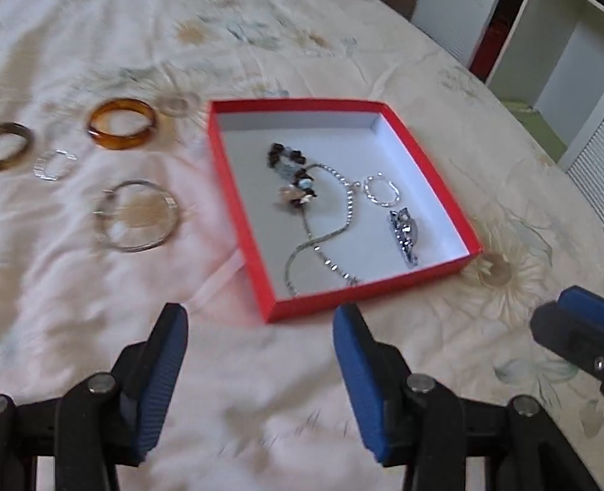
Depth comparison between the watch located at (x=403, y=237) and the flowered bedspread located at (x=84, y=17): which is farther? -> The flowered bedspread.
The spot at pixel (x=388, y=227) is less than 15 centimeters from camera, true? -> No.
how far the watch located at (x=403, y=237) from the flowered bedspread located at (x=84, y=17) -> 60.7 centimeters.
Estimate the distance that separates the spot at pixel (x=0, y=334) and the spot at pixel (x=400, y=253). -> 33.4 centimeters.
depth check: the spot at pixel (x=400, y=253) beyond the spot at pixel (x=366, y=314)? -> Yes.
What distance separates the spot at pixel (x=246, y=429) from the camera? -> 21.4 centimeters.
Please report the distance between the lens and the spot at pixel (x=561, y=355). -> 12.0 centimeters.
